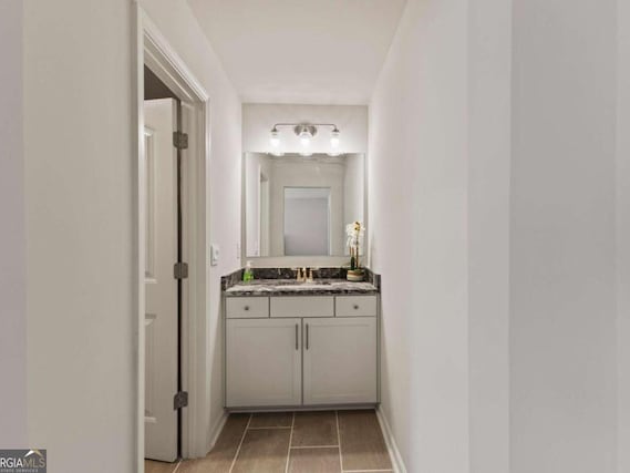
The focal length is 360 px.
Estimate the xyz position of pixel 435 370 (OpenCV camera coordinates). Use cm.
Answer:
(46, 51, 137)

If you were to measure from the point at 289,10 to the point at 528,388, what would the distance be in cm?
205

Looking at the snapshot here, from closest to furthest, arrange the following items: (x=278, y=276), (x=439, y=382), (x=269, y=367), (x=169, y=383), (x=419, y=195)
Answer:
(x=439, y=382), (x=419, y=195), (x=169, y=383), (x=269, y=367), (x=278, y=276)

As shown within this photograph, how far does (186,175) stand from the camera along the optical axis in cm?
222

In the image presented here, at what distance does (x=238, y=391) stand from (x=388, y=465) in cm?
118

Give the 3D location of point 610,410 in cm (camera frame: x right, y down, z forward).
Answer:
(66, 39, 78)

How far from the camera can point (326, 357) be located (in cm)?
274

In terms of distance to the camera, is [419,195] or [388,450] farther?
[388,450]

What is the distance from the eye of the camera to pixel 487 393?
871 millimetres

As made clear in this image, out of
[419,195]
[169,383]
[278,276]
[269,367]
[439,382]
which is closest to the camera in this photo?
[439,382]

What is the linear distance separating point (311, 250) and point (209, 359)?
1436mm

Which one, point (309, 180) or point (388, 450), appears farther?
point (309, 180)

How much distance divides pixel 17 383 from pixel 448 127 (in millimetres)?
1397

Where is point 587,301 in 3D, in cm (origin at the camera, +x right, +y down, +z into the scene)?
(62, 15, 80)

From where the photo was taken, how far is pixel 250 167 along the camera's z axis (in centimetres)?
341

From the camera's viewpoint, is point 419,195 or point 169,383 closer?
point 419,195

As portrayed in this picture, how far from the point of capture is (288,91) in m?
3.09

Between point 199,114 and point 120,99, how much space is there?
994 mm

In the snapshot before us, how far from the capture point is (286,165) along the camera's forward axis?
3.48 metres

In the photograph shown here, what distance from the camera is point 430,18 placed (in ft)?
4.76

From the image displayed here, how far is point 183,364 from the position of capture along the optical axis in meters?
2.20

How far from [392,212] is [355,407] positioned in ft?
5.18

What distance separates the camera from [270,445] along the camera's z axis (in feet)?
7.60
